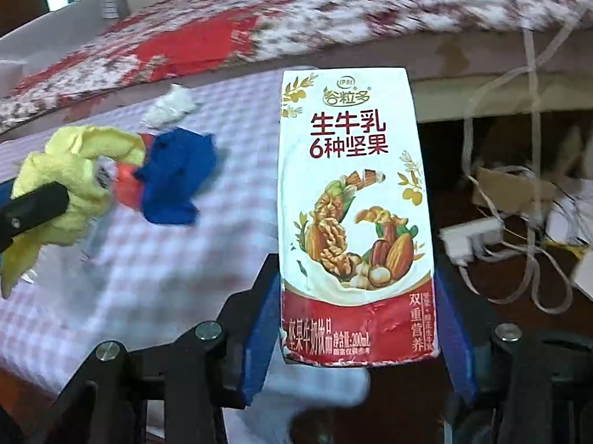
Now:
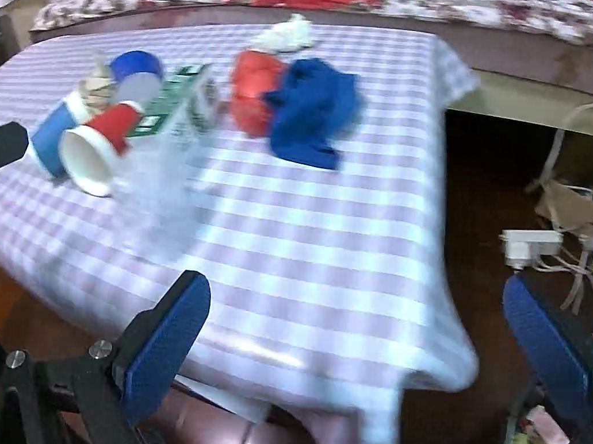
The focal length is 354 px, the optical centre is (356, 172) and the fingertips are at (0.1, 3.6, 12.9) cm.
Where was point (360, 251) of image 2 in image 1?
[210, 292]
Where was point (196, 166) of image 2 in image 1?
[97, 245]
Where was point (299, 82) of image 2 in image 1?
[160, 155]
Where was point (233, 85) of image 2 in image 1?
[116, 169]
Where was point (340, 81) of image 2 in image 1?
[197, 143]
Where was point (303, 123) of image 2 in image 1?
[166, 190]
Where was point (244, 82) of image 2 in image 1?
[122, 165]
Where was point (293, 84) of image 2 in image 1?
[154, 158]
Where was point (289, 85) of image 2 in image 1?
[152, 160]
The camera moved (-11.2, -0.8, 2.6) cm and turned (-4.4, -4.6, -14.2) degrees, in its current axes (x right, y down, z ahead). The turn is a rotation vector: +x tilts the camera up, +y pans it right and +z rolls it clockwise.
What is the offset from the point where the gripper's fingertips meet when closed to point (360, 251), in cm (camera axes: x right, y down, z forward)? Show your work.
Same point in image 1: (210, 292)
Lens distortion: too large to triangulate
Depth by eye ≈ 22.5 cm
Right of the camera ≈ 0.3 cm
Down from the camera ≈ 5.2 cm
Offset = (right, down, depth) − fingertips = (0.3, 5.2, 22.5) − (0.1, 3.6, 12.9) = (0.2, 1.6, 9.6) cm
Between the fingers? no
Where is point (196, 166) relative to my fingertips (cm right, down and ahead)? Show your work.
Same point in image 1: (97, 245)
Lens distortion: too large to triangulate
Depth by eye ≈ 29.2 cm
Right of the camera ≈ -14.2 cm
Down from the camera ≈ -0.5 cm
Offset = (right, down, depth) − fingertips = (-14.2, -0.5, 29.2) − (0.1, 3.6, 12.9) = (-14.3, -4.1, 16.3) cm
Between the fingers? no
